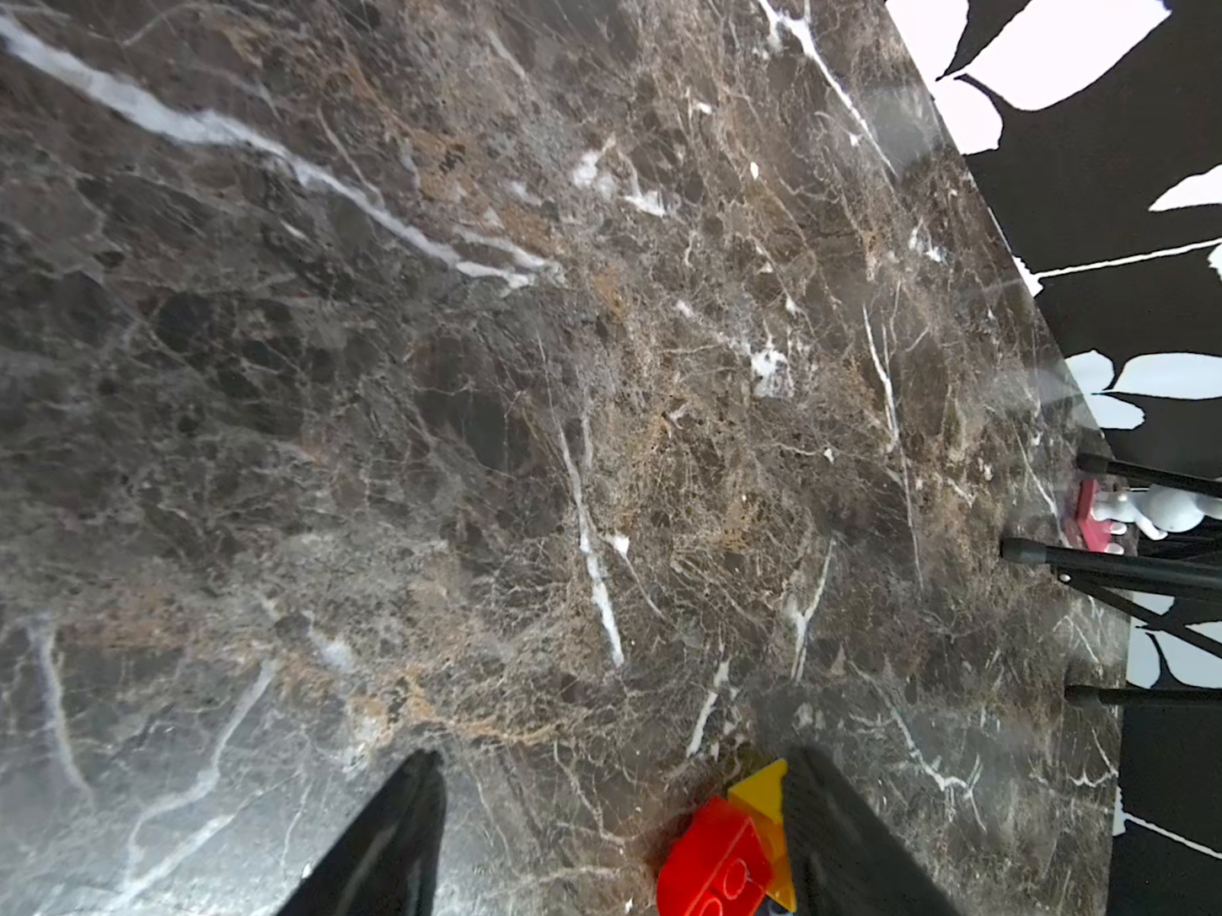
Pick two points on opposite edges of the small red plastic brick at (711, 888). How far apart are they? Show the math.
Actual size: about 4.0 cm
Edge pixels: (665, 861), (754, 914)
Apparent size = sqrt((754 - 665)^2 + (914 - 861)^2) = 104 px
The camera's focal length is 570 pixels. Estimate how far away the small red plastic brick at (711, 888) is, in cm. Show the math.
Depth = focal length * actual size / apparent size = 570 * 4.0 / 104 = 21.9 cm
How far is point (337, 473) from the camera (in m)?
0.153
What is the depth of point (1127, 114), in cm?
37.2
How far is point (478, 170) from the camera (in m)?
0.180
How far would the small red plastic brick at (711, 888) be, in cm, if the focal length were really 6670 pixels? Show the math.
Depth = focal length * actual size / apparent size = 6670 * 4.0 / 104 = 256.5 cm
